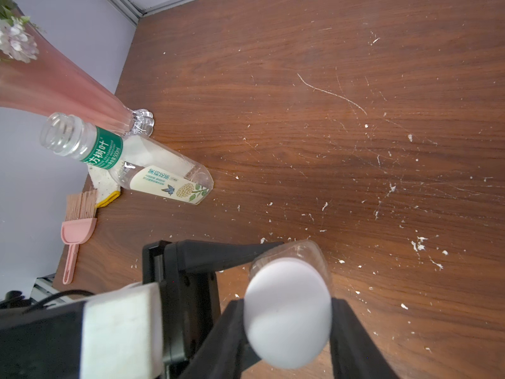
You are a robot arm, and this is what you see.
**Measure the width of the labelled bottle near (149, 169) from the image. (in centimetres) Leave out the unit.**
6.3

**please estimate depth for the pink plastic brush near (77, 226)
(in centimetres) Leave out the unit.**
48.1

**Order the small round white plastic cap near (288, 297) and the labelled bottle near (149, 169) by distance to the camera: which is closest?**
small round white plastic cap

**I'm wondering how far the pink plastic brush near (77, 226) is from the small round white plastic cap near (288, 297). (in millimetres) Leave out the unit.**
607

